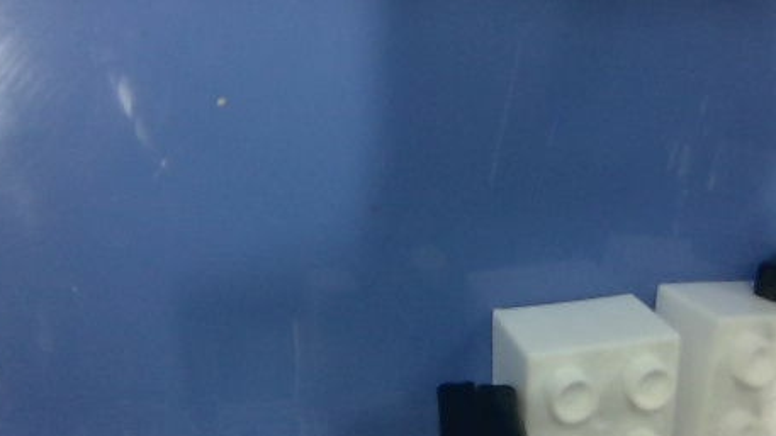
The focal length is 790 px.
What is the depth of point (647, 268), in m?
0.17
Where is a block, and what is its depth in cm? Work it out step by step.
Position in the image: (588, 362)
Edges: (518, 390), (673, 390)
Apparent span = 673 - 518 = 155 px
Physical span: about 3.0 cm
Distance = focal length * physical span / apparent span = 790 * 3.0 / 155 = 15.3 cm
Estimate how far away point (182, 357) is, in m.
0.15
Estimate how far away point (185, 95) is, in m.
0.14
